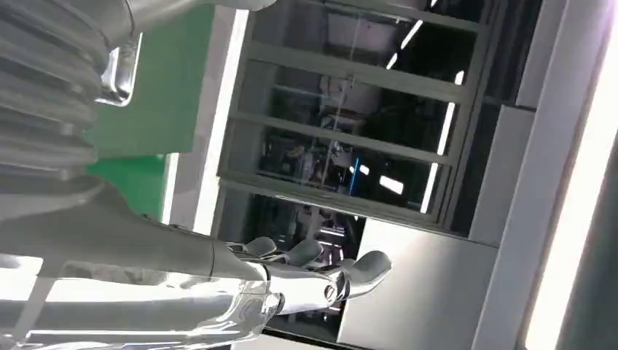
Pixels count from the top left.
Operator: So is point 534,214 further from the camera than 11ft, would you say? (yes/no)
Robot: no
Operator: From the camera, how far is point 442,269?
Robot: About 8.8ft from the camera.
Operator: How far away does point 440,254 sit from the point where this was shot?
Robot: Around 8.8ft.
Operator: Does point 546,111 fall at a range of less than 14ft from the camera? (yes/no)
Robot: yes
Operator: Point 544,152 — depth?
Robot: Maybe 8.4ft.
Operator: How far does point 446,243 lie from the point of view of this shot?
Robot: I'd estimate 8.8ft.
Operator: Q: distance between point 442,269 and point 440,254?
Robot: Around 0.4ft.
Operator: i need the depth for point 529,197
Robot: Somewhere near 8.4ft.
